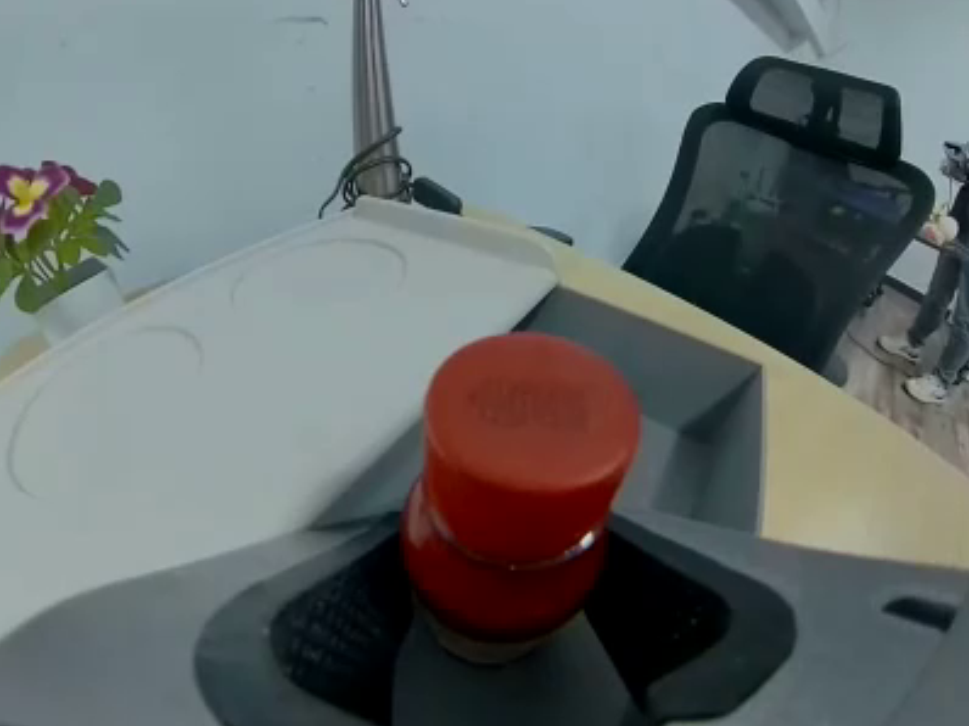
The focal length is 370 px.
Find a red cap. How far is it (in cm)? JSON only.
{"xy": [527, 415], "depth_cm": 5.4}
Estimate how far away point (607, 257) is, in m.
1.223
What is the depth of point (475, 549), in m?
0.057
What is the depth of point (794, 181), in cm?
57.4
